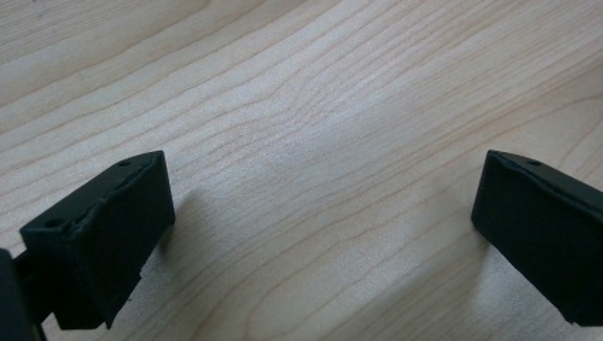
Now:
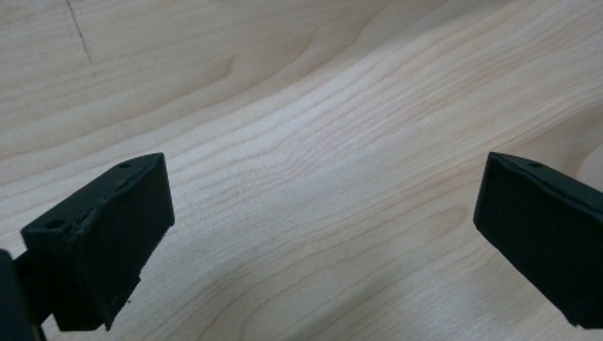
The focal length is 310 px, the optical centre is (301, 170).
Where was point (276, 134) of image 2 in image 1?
[275, 74]
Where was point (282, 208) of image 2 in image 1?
[288, 167]
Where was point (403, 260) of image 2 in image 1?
[447, 225]
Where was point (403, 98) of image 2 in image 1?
[434, 19]
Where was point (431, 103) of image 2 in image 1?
[471, 22]
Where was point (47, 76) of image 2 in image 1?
out of view
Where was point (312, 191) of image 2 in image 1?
[325, 143]
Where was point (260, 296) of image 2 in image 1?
[268, 280]
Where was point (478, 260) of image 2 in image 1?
hidden
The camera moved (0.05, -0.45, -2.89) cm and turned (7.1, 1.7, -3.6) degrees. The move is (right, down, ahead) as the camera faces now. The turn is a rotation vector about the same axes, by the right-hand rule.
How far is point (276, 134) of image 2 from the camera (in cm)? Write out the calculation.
Match in image 1: (275, 74)
Lens distortion: small
Corrected for the turn = (275, 74) rotated by (-7.1, -1.7, 3.6) degrees = (271, 113)
Shift in y = 113 - 134 = -21 px
Pixels from centre = 113 - 170 = -57 px
Depth = (focal length * move down - pixels from centre * move ahead) / shift = (310 * (-0.45) - (-57) * (-2.89)) / (-21) = (-139.5 - 164.73) / (-21) = -304.23 / (-21) = 14.5 cm
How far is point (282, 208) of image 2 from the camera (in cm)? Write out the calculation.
Match in image 1: (288, 167)
Lens distortion: small
Corrected for the turn = (288, 167) rotated by (-7.1, -1.7, 3.6) degrees = (278, 204)
Shift in x = 278 - 282 = -4 px, too small to triangulate
Estimated depth ≈ 12.9 cm
